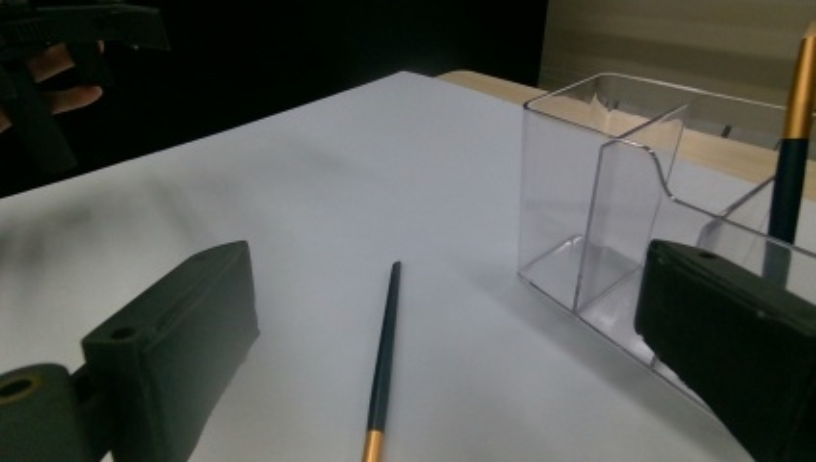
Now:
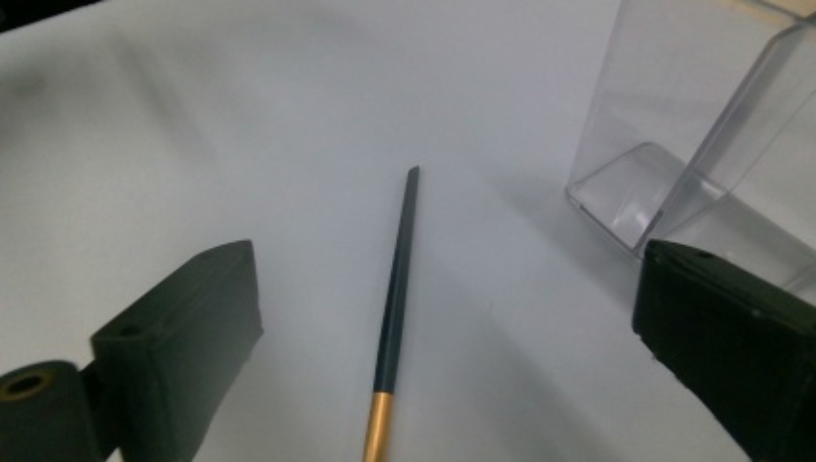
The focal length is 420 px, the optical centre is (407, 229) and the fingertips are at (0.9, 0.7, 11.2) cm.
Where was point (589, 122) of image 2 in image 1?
[524, 217]
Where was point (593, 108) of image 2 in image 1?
[522, 210]
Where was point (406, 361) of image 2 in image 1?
[394, 409]
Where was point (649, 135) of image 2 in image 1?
[576, 229]
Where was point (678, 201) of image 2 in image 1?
[592, 268]
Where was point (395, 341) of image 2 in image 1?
[384, 387]
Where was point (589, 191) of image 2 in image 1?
[537, 271]
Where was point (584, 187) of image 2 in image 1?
[532, 269]
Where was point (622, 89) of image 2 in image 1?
[542, 197]
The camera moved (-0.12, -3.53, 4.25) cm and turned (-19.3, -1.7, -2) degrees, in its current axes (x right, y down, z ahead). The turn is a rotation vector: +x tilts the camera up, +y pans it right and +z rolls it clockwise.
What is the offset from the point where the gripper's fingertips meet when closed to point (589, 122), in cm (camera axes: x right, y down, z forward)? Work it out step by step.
Same point in image 1: (524, 217)
Lens distortion: small
Without the rotation = (524, 217) rotated by (19.3, 1.7, 2) degrees = (549, 72)
Shift in y = 72 − 122 = -50 px
Pixels from centre = 72 − 229 = -157 px
Depth = (focal length × move down − pixels from centre × move ahead) ÷ shift = (420 × (-3.53) − (-157) × 4.25) ÷ (-50) = (-1482.6 − (-667.25)) ÷ (-50) = -815.35 ÷ (-50) = 16.3 cm
Right of the camera = (x − centre x) × depth ÷ focal length = (589 − 407) × 16.3 ÷ 420 = 7.1 cm
Down from the camera = (y − centre y) × depth ÷ focal length = (122 − 229) × 16.3 ÷ 420 = -4.2 cm
Offset = (right, down, depth) − fingertips = (7.1, -4.2, 16.3) − (0.9, 0.7, 11.2) = (6.2, -4.9, 5.1) cm
Between the fingers? no
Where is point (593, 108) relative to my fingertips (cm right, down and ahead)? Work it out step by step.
Same point in image 1: (522, 210)
Lens distortion: small
Without the rotation = (522, 210) rotated by (19.3, 1.7, 2) degrees = (548, 64)
Shift in x = 548 − 593 = -45 px
Pixels from centre = 548 − 407 = 141 px
Depth = (focal length × move right − pixels from centre × move ahead) ÷ shift = (420 × (-0.12) − 141 × 4.25) ÷ (-45) = (-50.4 − 599.25) ÷ (-45) = -649.65 ÷ (-45) = 14.4 cm
Right of the camera = (x − centre x) × depth ÷ focal length = (593 − 407) × 14.4 ÷ 420 = 6.4 cm
Down from the camera = (y − centre y) × depth ÷ focal length = (108 − 229) × 14.4 ÷ 420 = -4.1 cm
Offset = (right, down, depth) − fingertips = (6.4, -4.1, 14.4) − (0.9, 0.7, 11.2) = (5.5, -4.8, 3.2) cm
Between the fingers? no
